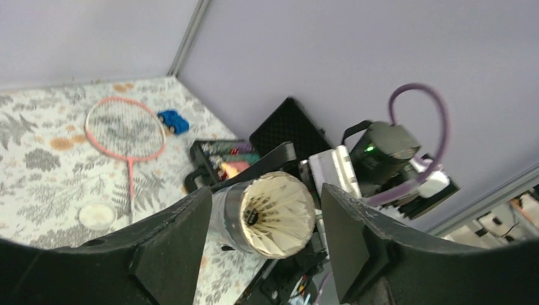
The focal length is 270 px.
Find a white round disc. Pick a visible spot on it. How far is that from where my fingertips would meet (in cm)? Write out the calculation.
Where the fingertips would meet: pixel (266, 189), depth ~ 14.9 cm
White round disc: pixel (98, 213), depth ~ 55.2 cm
Ahead = object depth - fingertip depth = 55.2 - 14.9 = 40.3 cm
Right of the fingertips ~ -35.0 cm
Down from the fingertips ~ 9.9 cm
Straight-line distance = sqrt(ahead**2 + right**2 + down**2) = sqrt(40.3**2 + (-35.0)**2 + 9.9**2) = 54.3 cm
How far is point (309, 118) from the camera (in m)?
0.82
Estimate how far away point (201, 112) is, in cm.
98.8
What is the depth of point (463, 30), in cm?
64.0
